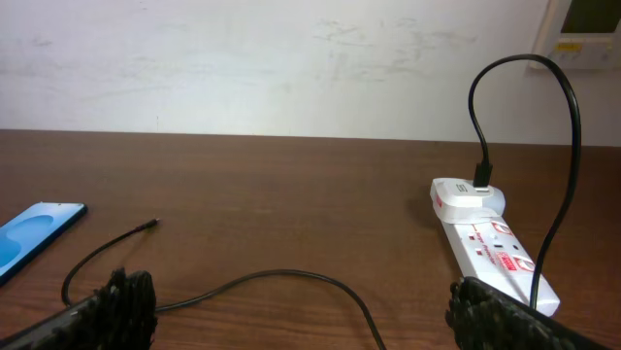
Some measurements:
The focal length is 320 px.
Which is nearer the left edge of the frame, the phone or the white adapter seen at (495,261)?
The phone
Would you agree or disagree that, from the camera's view, the white adapter is not on the gripper's right?
Disagree
Suppose someone pokes the phone so it slides left in the picture; does it go away from the centre or toward the centre of the frame?
Away from the centre
